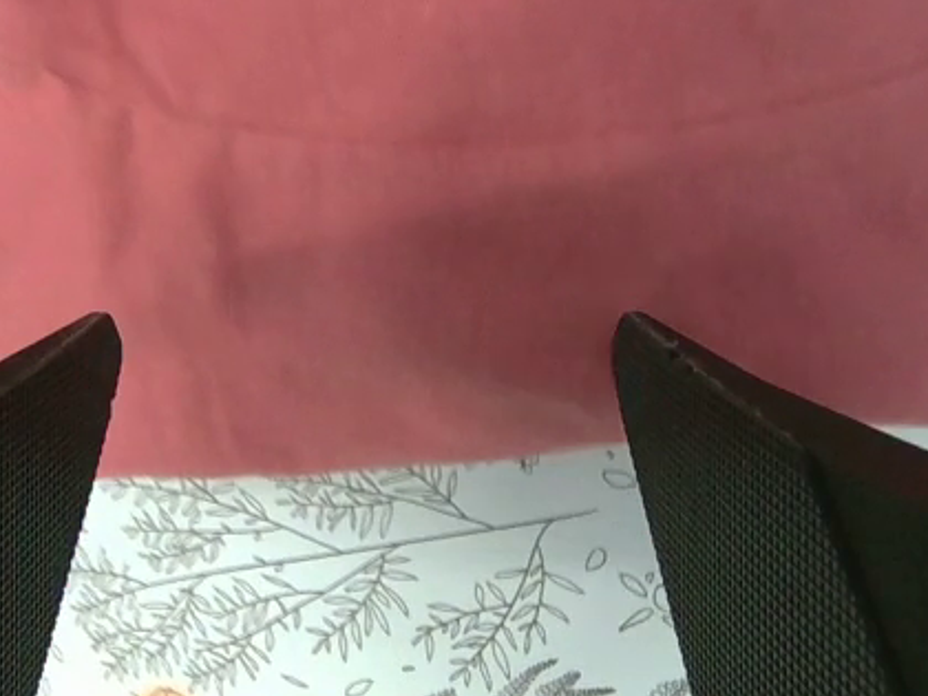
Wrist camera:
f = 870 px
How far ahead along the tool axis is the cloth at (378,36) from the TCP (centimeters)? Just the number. 6.8
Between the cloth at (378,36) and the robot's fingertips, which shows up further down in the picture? the robot's fingertips
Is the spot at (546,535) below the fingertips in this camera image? yes
